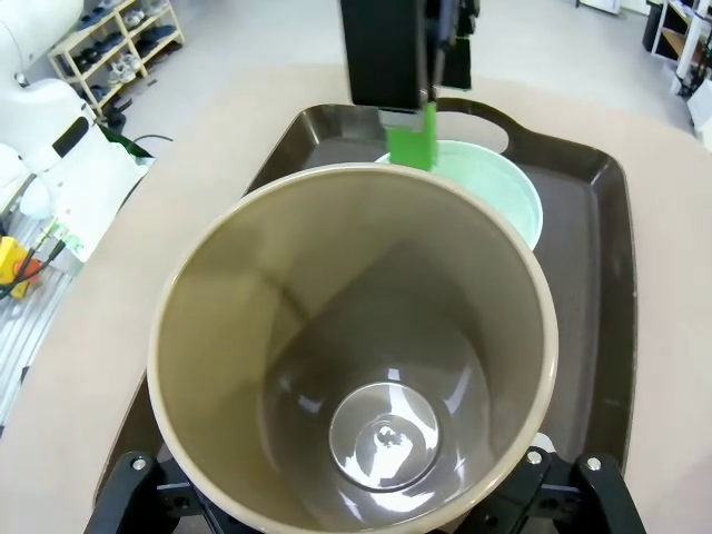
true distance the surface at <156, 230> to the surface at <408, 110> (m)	0.276
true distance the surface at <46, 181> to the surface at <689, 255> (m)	0.703
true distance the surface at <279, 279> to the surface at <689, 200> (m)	0.374
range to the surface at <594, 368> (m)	0.220
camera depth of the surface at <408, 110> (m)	0.146
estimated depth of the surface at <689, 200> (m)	0.282
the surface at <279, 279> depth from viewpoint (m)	0.120
